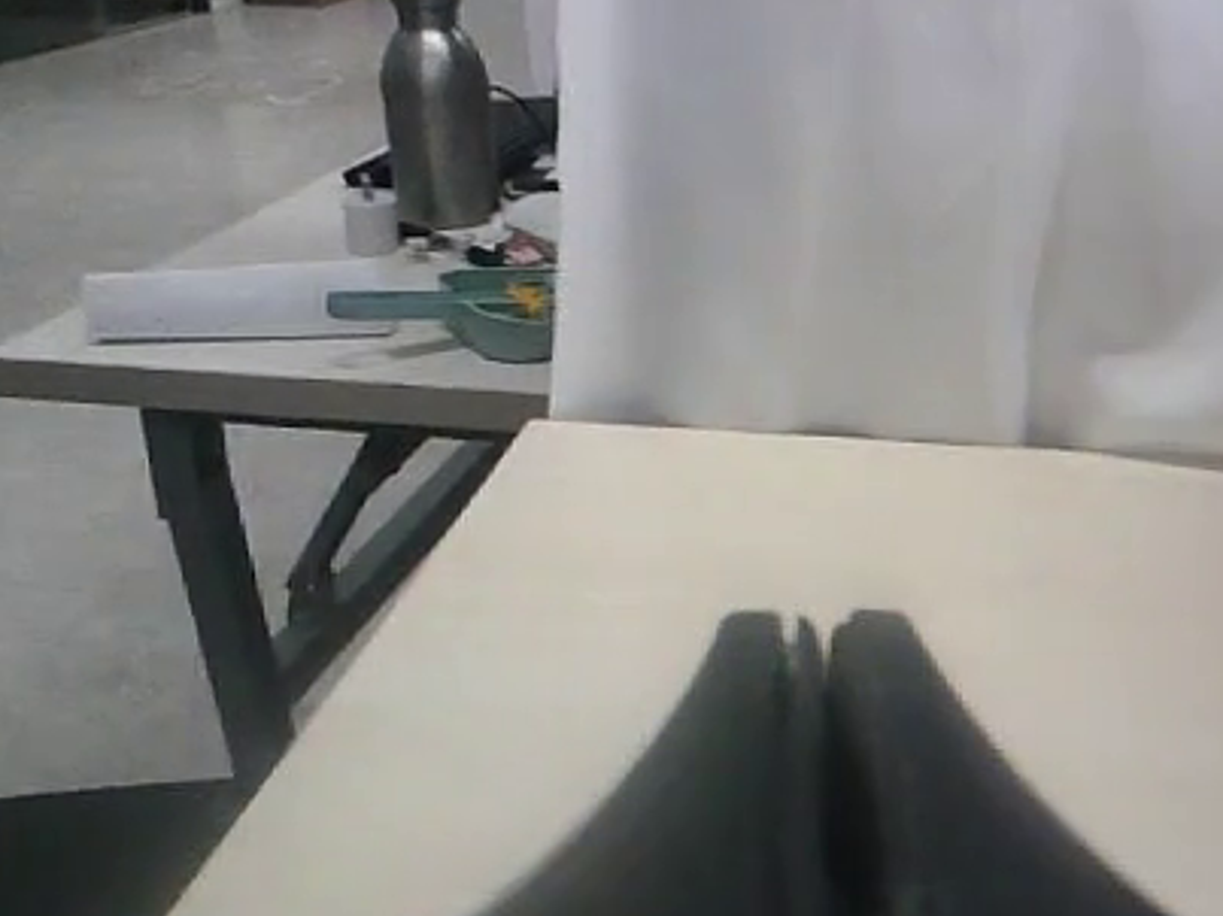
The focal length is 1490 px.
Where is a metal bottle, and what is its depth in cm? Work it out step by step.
Pixel: (432, 65)
Opposite edges: (387, 108), (489, 97)
Apparent span = sqrt((489 - 387)^2 + (108 - 97)^2) = 103 px
Physical span: about 6.4 cm
Depth = focal length * physical span / apparent span = 1490 * 6.4 / 103 = 92.6 cm
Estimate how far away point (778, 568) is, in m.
0.595
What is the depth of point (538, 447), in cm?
68.9
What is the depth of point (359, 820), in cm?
44.9
